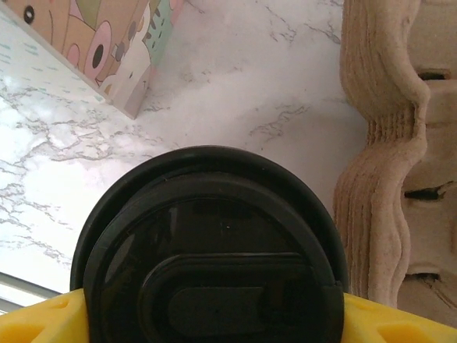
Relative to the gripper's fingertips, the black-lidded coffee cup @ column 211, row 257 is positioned zero inches to the right, one inch up and zero inches back.
